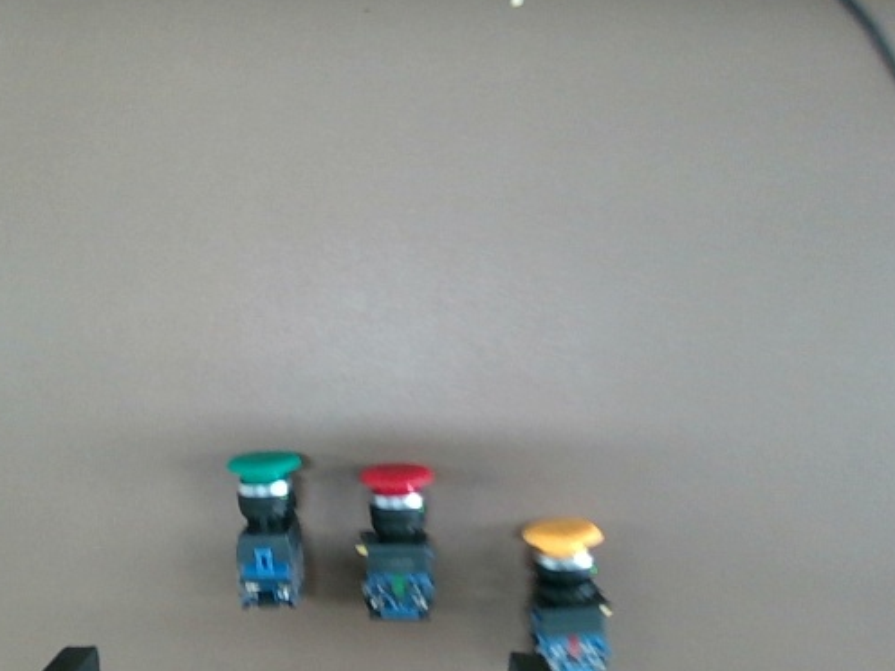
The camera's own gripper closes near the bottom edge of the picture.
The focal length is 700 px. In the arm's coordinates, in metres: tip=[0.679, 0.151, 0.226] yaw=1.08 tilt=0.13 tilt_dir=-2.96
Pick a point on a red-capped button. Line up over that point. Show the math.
Red-capped button: at (390, 480)
Going straight down, the gripper lands at: (365, 515)
Error right in the picture: about 0.014 m
Error up in the picture: about 0.022 m
Picture right, in the arm's axes = (cos(yaw), sin(yaw)) = (cos(1.08), sin(1.08)) = (0.471, 0.882)
Picture up, in the arm's axes = (-sin(yaw), cos(yaw)) = (-0.882, 0.471)
Move = error right * picture right + error up * picture up = 0.014 * (0.471, 0.882) + 0.022 * (-0.882, 0.471) = (-0.013, 0.023) m
Goal = tip + move = (0.679, 0.151) + (-0.013, 0.023) = (0.666, 0.174) m
Distance to move = sqrt((-0.013)^2 + 0.023^2) = 0.026 m
Lined up to begin with (within 0.02 m)? 0.026 >= 0.02, so no
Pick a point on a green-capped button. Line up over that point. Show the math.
Green-capped button: at (257, 468)
Going straight down, the gripper lands at: (365, 515)
Error right in the picture: about -0.053 m
Error up in the picture: about 0.029 m
Picture right, in the arm's axes = (cos(yaw), sin(yaw)) = (cos(1.08), sin(1.08)) = (0.471, 0.882)
Picture up, in the arm's axes = (-sin(yaw), cos(yaw)) = (-0.882, 0.471)
Move = error right * picture right + error up * picture up = -0.053 * (0.471, 0.882) + 0.029 * (-0.882, 0.471) = (-0.051, -0.033) m
Goal = tip + move = (0.679, 0.151) + (-0.051, -0.033) = (0.628, 0.118) m
Distance to move = sqrt((-0.051)^2 + (-0.033)^2) = 0.061 m
Lined up to begin with (within 0.02 m)? 0.061 >= 0.02, so no
